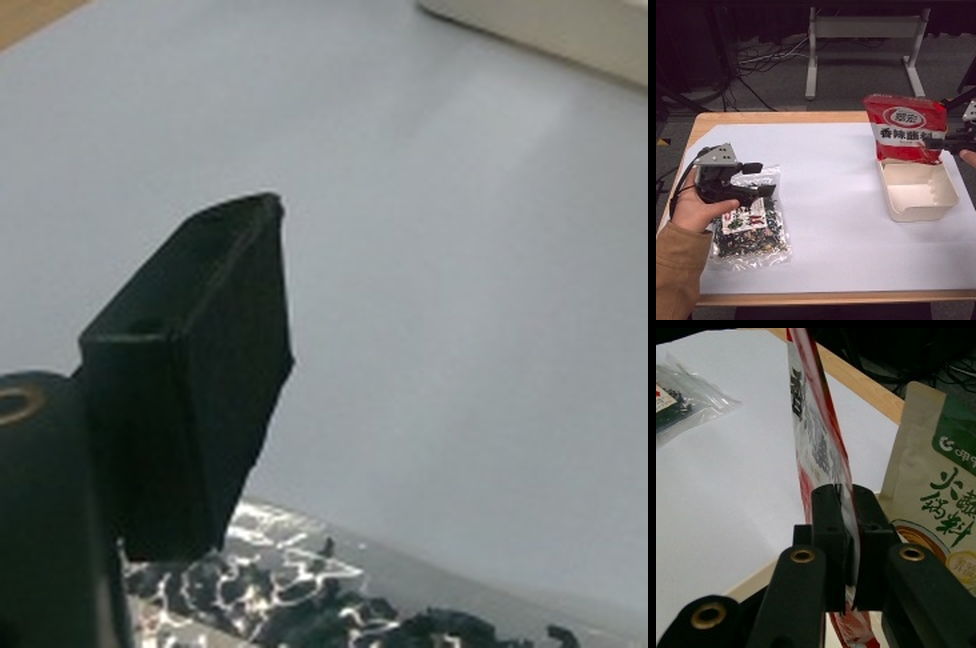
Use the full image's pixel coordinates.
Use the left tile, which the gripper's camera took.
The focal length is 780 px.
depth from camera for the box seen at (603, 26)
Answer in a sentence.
The depth is 355mm.
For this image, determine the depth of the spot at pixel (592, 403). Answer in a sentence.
It's 273mm away.
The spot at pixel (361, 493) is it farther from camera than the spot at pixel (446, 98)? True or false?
false
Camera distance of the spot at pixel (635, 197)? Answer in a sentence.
I'd say 333mm.
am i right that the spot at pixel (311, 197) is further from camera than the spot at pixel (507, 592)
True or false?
true
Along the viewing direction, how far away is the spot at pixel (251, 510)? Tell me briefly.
256mm from the camera.
